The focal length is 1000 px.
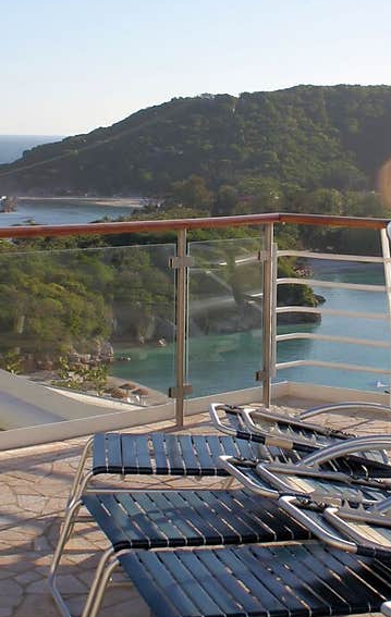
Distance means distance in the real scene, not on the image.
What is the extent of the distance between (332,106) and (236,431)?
20.2 m

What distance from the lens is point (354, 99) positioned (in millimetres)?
23268

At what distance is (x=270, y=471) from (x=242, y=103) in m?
21.7

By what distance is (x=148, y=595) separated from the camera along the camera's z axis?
2603 mm

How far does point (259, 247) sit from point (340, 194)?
1260cm

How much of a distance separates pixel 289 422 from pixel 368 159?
17677mm

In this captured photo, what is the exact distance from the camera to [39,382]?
17.7ft

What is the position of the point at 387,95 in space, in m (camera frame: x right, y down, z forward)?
(4.55, -5.08, 23.35)

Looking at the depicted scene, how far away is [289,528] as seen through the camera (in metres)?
3.11

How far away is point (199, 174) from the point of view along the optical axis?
70.2 ft

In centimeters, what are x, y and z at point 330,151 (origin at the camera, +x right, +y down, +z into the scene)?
(290, -337, 2124)

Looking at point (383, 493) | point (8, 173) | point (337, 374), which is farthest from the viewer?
point (8, 173)

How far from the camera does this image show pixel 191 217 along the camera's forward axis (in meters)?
5.72

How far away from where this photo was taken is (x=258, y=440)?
12.2 ft

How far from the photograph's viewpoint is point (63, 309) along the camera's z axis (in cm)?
540

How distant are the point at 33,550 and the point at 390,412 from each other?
4.87 ft

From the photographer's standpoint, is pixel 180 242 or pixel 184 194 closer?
pixel 180 242

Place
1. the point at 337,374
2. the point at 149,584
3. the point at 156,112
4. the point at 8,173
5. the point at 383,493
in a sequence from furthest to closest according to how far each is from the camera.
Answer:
the point at 8,173 → the point at 156,112 → the point at 337,374 → the point at 383,493 → the point at 149,584

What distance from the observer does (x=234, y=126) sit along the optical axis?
2350 cm

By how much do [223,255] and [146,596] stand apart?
3.43 m

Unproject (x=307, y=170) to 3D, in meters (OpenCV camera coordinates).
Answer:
(2.33, -2.87, 20.57)

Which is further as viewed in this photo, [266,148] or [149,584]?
[266,148]
